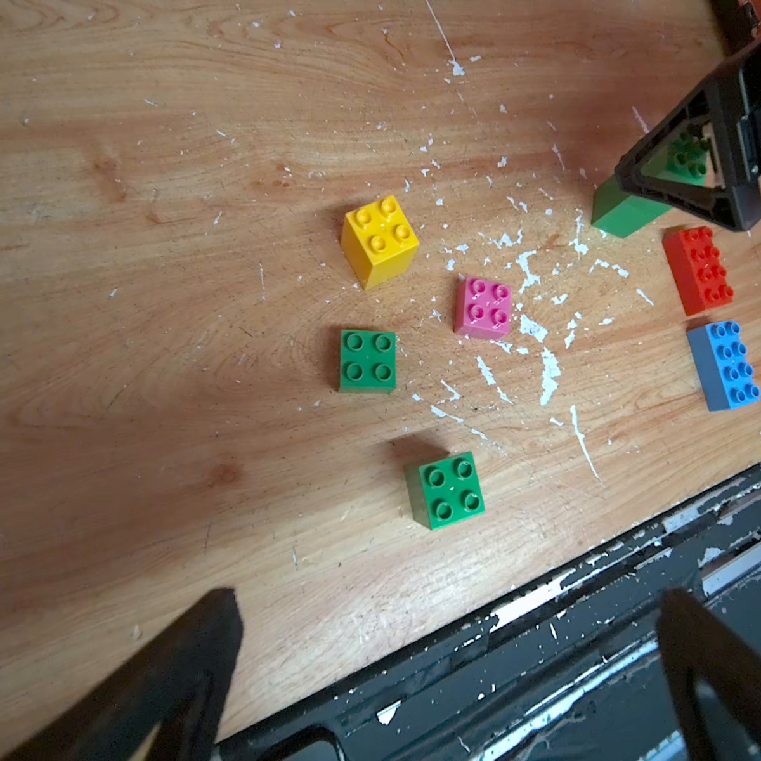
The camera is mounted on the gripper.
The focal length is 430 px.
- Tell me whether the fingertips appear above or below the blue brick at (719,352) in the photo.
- Below.
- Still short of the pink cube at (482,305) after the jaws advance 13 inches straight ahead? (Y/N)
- N.
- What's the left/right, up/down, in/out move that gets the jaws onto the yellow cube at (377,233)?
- Left: 1.5 inches; up: 1.7 inches; forward: 7.2 inches.
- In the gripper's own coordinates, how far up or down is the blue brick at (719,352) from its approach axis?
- Down: 1.9 inches.
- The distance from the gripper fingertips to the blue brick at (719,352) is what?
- Approx. 12.5 inches.
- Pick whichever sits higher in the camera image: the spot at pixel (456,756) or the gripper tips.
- The gripper tips.
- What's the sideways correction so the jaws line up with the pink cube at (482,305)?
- Right: 1.0 inches.
